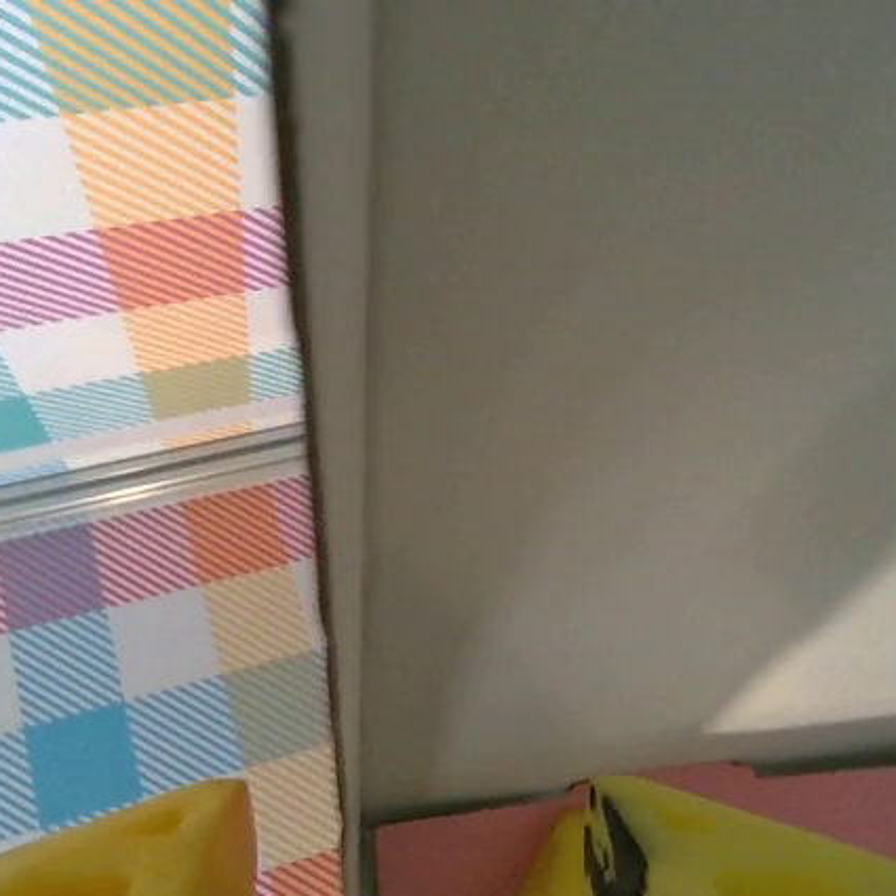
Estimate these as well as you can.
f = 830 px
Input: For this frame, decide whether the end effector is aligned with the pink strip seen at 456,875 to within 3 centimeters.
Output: No.
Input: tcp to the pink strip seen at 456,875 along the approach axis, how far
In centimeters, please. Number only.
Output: 4.3
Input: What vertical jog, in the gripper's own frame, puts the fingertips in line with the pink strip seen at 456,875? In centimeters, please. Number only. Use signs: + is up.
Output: -6.1
